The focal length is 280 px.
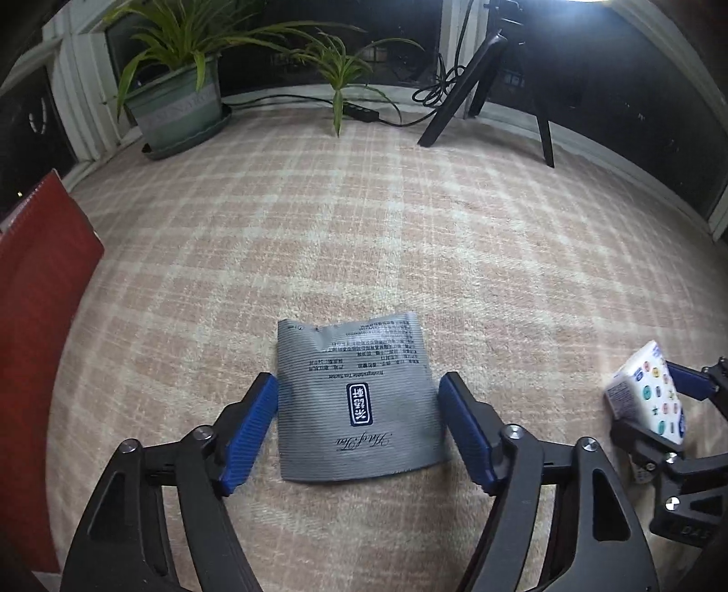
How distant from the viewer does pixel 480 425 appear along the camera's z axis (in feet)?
0.253

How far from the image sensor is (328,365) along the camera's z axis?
11.9cm

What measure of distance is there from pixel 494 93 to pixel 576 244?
12.34 inches

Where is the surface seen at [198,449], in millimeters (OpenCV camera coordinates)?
(-46, 42, 63)

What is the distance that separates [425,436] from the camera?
108mm

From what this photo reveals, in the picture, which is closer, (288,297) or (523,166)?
(288,297)

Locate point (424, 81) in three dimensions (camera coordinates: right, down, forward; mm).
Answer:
(100, -337, 320)

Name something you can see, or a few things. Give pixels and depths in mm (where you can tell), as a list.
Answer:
- grey foil tea pouch (357, 401): 114 mm
- tripod (464, 87): 200 mm
- red box wall (41, 310)
- checked carpet (364, 237): 175 mm
- potted plant (175, 98): 217 mm

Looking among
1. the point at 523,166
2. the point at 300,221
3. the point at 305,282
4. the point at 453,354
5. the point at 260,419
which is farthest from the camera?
the point at 523,166

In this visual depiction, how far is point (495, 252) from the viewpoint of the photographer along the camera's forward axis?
171 millimetres

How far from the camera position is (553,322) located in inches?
5.53

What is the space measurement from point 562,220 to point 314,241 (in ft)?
0.707

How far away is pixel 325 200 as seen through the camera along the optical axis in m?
0.198

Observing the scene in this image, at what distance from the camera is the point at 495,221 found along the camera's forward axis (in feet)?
0.617

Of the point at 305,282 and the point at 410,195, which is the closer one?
the point at 305,282

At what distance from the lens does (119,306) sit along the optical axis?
0.485 feet

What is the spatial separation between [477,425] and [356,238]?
0.435 feet

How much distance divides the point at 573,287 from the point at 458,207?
4.15 inches
